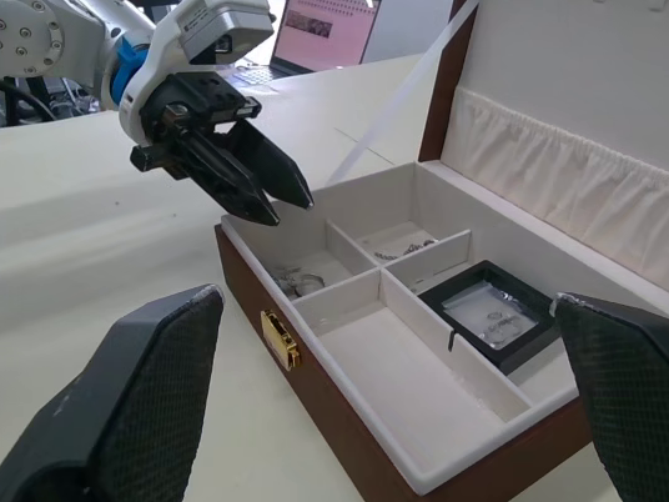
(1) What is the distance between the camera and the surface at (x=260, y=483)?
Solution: Roughly 22.9 centimetres.
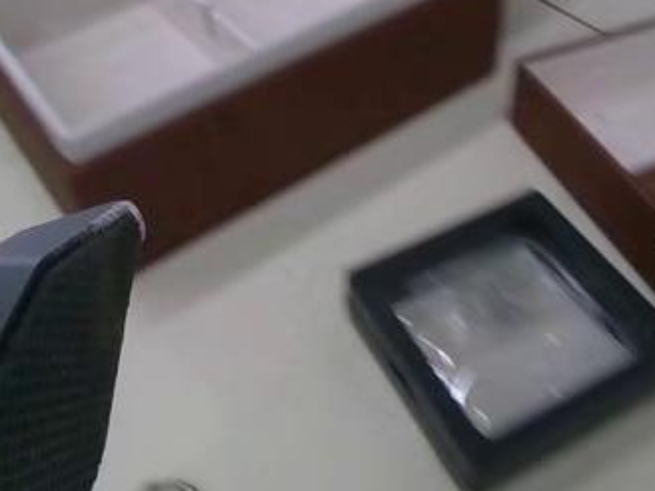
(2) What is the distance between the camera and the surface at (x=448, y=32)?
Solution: Roughly 27.1 centimetres.
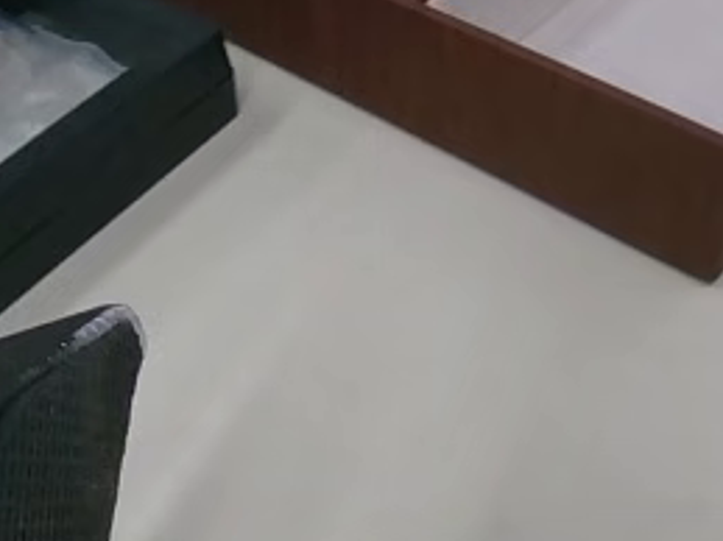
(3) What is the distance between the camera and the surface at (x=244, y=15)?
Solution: Roughly 21.6 centimetres.
